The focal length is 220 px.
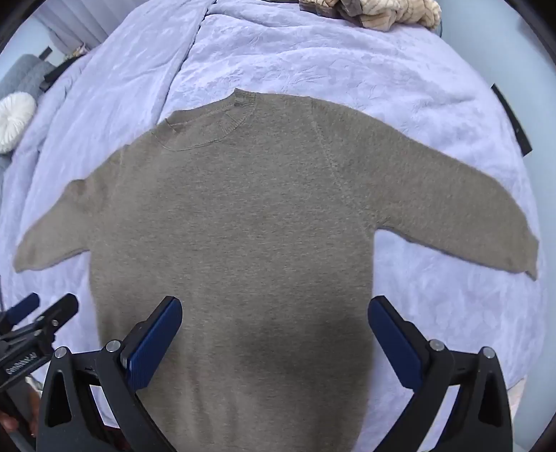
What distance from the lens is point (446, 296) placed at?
0.682ft

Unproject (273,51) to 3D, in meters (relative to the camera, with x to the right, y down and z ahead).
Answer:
(-0.007, -0.333, 0.328)

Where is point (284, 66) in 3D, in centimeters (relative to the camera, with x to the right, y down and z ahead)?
(1.1, -26.4, 29.9)

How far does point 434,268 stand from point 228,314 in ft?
0.830

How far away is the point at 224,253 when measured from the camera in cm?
25.2

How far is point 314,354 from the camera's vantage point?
0.693 feet

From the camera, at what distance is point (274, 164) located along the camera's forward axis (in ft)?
0.883

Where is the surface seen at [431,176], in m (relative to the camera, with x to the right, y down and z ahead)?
(0.200, -0.067, 0.237)

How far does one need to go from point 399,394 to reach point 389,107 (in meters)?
0.385

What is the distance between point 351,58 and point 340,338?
413mm

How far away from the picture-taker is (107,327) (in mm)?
242

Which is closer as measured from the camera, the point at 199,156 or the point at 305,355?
the point at 305,355

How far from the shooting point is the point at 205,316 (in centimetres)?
23.6

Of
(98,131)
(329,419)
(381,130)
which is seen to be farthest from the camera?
(98,131)

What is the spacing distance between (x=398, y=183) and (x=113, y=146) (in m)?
0.486

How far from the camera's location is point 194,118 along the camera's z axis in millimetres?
305

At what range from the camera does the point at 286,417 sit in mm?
190

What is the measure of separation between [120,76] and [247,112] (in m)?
0.465

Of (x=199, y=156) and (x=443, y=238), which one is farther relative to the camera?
(x=199, y=156)

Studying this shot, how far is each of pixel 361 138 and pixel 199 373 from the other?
362 mm

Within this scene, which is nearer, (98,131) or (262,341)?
(262,341)

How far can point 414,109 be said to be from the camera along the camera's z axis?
25.5 cm

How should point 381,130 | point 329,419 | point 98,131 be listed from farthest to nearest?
point 98,131 → point 381,130 → point 329,419
